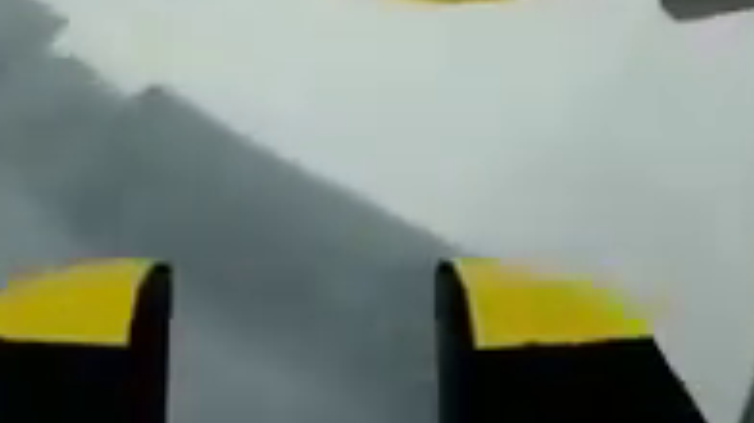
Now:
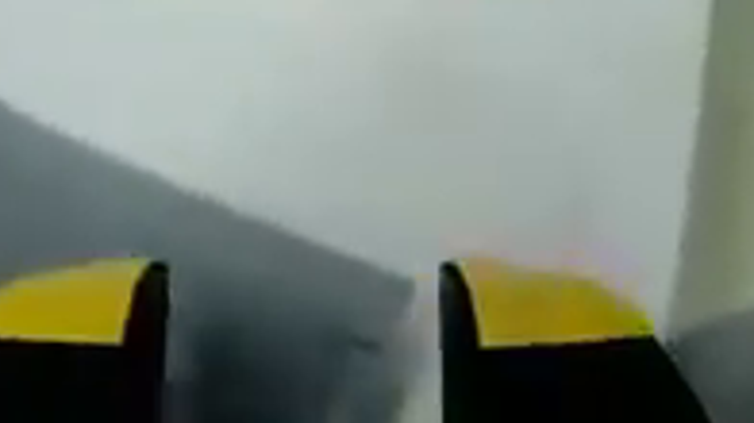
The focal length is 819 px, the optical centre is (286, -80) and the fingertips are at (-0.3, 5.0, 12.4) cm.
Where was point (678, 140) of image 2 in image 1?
out of view
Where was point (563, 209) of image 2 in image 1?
[694, 261]
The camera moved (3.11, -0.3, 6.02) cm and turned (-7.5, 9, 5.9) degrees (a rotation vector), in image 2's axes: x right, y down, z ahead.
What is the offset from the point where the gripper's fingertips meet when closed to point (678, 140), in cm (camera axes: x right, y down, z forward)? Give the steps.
Same point in image 1: out of view, so can't triangulate
Depth by eye ≈ 18.5 cm
Right of the camera ≈ 10.0 cm
Down from the camera ≈ 5.6 cm
From the fingertips = (right, down, depth) − fingertips = (10.0, 5.6, 18.5) − (-0.3, 5.0, 12.4) = (10.3, 0.6, 6.1) cm
Would closing now pinch that exact spot? no
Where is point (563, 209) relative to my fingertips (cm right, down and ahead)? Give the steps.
Same point in image 1: (694, 261)
Lens distortion: too large to triangulate
Depth by eye ≈ 16.8 cm
Right of the camera ≈ 6.2 cm
Down from the camera ≈ 6.5 cm
From the fingertips = (right, down, depth) − fingertips = (6.2, 6.5, 16.8) − (-0.3, 5.0, 12.4) = (6.5, 1.5, 4.4) cm
Would closing now pinch that exact spot? no
